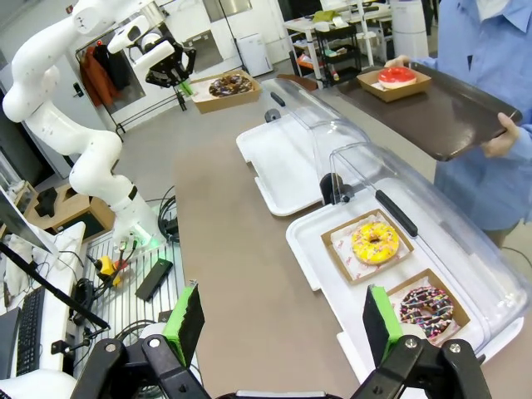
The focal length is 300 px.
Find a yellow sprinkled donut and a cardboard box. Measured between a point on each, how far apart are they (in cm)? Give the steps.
Yellow sprinkled donut: pixel (376, 240), depth ≈ 55.9 cm
Cardboard box: pixel (213, 104), depth ≈ 57.3 cm
Difference in the image plane ≈ 42.0 cm
Depth difference = 57.3 - 55.9 = 1.4 cm
Total distance = sqrt(difference in the image plane^2 + depth difference^2) = sqrt(42.0^2 + 1.4^2) = 42.0 cm
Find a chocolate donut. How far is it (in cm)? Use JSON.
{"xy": [431, 299], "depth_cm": 42.8}
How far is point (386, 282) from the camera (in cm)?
50.5
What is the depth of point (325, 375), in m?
0.438
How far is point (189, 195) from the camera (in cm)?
90.9
